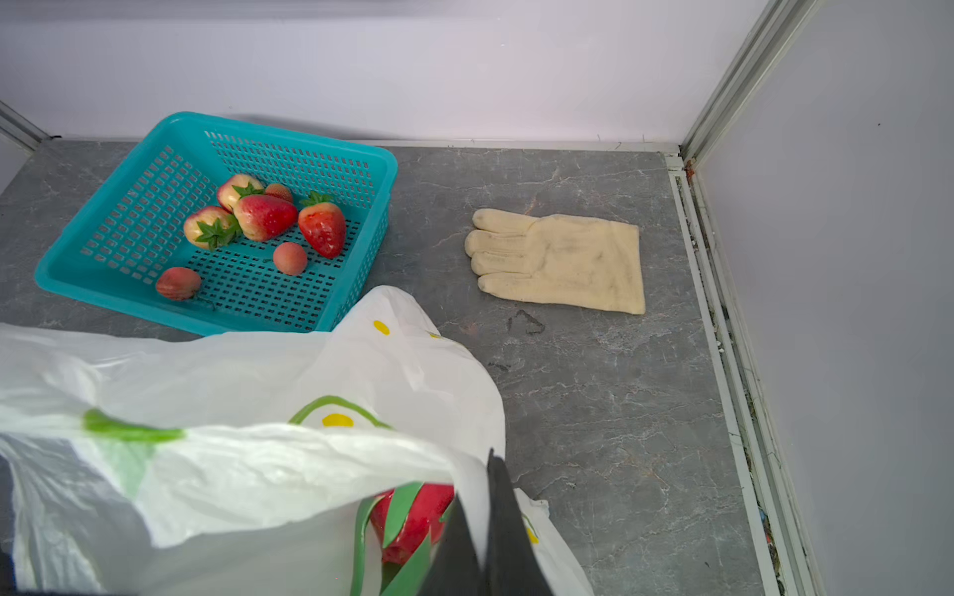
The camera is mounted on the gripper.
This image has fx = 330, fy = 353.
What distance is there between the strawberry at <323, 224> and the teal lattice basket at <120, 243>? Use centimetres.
25.2 centimetres
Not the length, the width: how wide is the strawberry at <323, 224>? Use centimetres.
5.9 centimetres
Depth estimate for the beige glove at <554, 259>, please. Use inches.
18.5 inches
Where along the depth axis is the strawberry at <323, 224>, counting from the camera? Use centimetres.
45.9 centimetres
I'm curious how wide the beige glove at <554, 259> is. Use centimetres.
12.9 centimetres
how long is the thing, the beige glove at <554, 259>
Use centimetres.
24.4 centimetres
